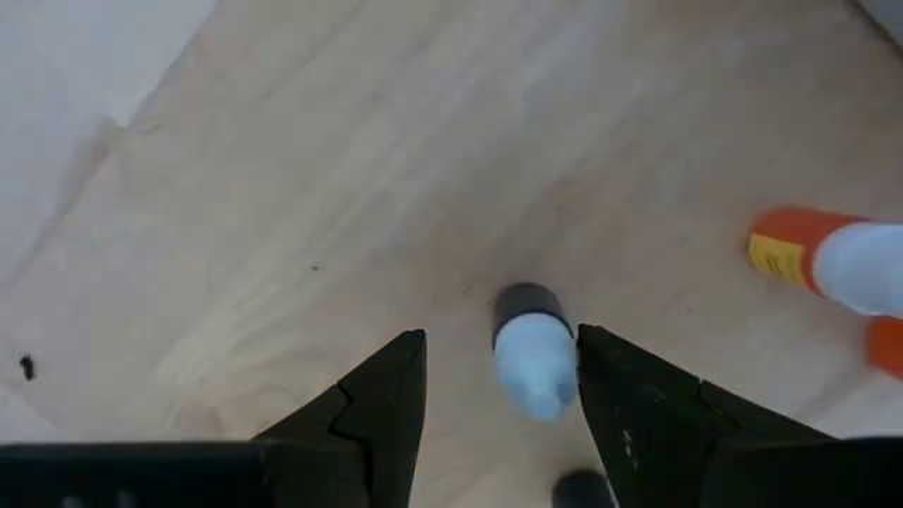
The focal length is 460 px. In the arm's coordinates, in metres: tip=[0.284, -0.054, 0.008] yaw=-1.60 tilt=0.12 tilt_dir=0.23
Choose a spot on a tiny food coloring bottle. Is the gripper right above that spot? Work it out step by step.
Tiny food coloring bottle: pixel (534, 352)
Where the gripper would land: (497, 338)
Gap right in the picture ≈ 0.006 m
Gap up in the picture ≈ 0.006 m, ignoring height (the point only appears below the landing spot because of the viewpoint)
Picture right, in the arm's axes = (cos(yaw), sin(yaw)) = (cos(-1.60), sin(-1.60)) = (-0.029, -1.000)
Picture up, in the arm's axes = (-sin(yaw), cos(yaw)) = (1.000, -0.029)
Move = gap right × picture right + gap up × picture up = 0.006 × (-0.029, -1.000) + 0.006 × (1.000, -0.029) = (0.006, -0.006) m
Goal = tip + move = (0.284, -0.054) + (0.006, -0.006) = (0.290, -0.060) m
Length of the move = √(0.006² + (-0.006)²) = 0.008 m
Lined up (within 0.02 m)? 0.008 < 0.02, so yes
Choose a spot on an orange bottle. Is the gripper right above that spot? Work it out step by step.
Orange bottle: pixel (827, 261)
Where the gripper would land: (497, 338)
Gap right in the picture ≈ 0.063 m
Gap up in the picture ≈ 0.023 m
Picture right, in the arm's axes = (cos(yaw), sin(yaw)) = (cos(-1.60), sin(-1.60)) = (-0.029, -1.000)
Picture up, in the arm's axes = (-sin(yaw), cos(yaw)) = (1.000, -0.029)
Move = gap right × picture right + gap up × picture up = 0.063 × (-0.029, -1.000) + 0.023 × (1.000, -0.029) = (0.021, -0.064) m
Goal = tip + move = (0.284, -0.054) + (0.021, -0.064) = (0.305, -0.118) m
Length of the move = √(0.021² + (-0.064)²) = 0.067 m
Lined up (within 0.02 m)? 0.067 ≥ 0.02, so no
